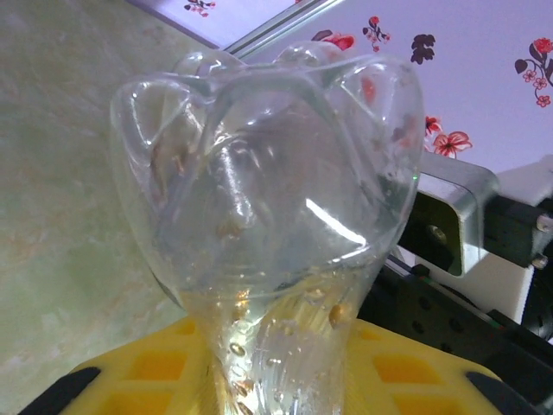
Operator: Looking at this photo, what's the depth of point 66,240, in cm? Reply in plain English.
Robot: About 33.0cm from the camera.
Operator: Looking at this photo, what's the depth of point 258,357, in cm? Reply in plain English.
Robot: About 6.9cm from the camera.
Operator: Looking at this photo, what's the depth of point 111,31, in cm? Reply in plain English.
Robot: About 47.7cm from the camera.
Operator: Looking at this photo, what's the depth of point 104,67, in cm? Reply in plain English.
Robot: About 44.5cm from the camera.
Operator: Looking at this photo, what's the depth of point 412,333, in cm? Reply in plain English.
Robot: About 16.5cm from the camera.
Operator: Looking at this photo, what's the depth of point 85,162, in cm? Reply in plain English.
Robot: About 37.5cm from the camera.
